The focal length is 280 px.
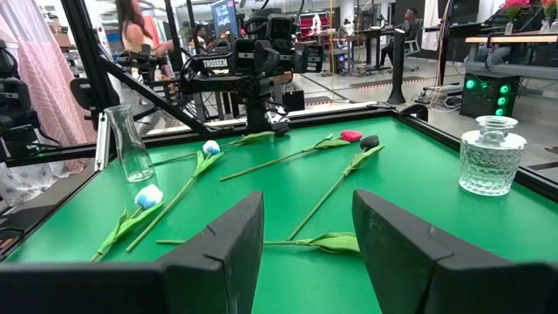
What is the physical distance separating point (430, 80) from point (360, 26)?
154.4 cm

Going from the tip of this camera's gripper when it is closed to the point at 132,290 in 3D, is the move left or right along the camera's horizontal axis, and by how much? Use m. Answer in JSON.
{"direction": "left", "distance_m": 0.028}

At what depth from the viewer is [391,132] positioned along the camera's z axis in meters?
0.672

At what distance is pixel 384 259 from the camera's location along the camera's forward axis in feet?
0.266

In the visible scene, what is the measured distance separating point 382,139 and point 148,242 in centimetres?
50.3

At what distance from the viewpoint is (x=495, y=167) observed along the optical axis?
37.7cm

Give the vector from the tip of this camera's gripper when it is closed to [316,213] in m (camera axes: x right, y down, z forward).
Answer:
(0.043, 0.061, 0.293)

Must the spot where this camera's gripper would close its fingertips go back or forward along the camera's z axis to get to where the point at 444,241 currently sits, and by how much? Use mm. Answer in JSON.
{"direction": "back", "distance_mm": 43}

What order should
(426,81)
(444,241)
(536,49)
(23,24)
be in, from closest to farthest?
(444,241), (23,24), (536,49), (426,81)

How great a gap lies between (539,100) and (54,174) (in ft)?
19.535

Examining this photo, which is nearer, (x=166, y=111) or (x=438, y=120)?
(x=166, y=111)

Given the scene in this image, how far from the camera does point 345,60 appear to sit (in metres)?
5.333

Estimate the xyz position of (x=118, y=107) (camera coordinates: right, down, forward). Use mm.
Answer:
(-309, -95, 543)

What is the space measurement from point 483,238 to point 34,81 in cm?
370.1

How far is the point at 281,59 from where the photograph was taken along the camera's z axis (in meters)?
0.570

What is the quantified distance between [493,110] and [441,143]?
11.286ft

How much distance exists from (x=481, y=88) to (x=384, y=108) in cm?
337.4

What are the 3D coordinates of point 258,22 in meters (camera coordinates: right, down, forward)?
(-0.041, -0.282, 0.590)

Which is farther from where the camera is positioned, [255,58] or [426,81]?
[426,81]

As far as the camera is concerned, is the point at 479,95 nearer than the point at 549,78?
No

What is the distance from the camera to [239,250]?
2.79 inches

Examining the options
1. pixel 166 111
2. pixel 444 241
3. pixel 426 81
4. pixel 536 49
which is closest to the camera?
pixel 444 241

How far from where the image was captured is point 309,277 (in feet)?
0.972

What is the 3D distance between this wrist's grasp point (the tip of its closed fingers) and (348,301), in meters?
0.204

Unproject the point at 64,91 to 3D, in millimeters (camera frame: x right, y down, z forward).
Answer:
(-2344, -722, 3080)

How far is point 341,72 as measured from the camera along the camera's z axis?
18.152 ft

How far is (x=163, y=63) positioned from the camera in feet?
7.864
